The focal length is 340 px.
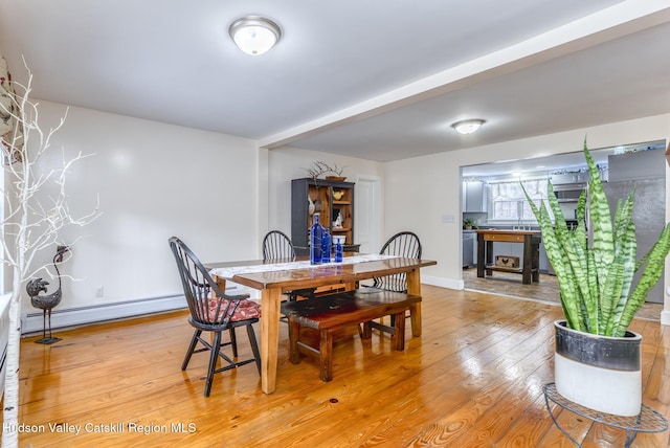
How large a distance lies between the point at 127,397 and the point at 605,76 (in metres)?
3.99

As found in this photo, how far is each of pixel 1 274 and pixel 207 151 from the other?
235cm

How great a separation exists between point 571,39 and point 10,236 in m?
4.36

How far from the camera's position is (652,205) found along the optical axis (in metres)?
4.20

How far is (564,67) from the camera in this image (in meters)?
2.46

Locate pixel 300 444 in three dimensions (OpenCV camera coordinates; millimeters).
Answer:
(-160, 1037, 1611)

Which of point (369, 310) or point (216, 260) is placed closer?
point (369, 310)

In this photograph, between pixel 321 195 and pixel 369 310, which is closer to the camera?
pixel 369 310

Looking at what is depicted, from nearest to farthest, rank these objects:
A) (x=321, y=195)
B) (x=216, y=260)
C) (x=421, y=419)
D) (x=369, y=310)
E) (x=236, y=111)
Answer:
(x=421, y=419), (x=369, y=310), (x=236, y=111), (x=216, y=260), (x=321, y=195)

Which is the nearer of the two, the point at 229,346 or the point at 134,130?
the point at 229,346

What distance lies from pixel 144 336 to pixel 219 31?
8.61 ft

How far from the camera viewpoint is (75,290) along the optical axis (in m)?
3.36

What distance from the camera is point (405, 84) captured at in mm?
2742

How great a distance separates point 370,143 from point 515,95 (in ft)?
7.22

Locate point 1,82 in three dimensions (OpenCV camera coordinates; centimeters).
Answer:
(-170, -72, 175)

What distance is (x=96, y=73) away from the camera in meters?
2.57

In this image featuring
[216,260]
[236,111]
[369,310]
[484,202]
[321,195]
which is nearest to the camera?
[369,310]

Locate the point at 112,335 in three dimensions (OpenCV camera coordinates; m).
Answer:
(-2.03, 1.02, 3.13)

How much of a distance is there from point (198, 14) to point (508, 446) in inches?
105

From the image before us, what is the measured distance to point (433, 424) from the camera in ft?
5.82

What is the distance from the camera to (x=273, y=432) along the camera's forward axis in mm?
1699

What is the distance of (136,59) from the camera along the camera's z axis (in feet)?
7.67

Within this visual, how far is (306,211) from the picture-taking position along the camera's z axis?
15.6 ft
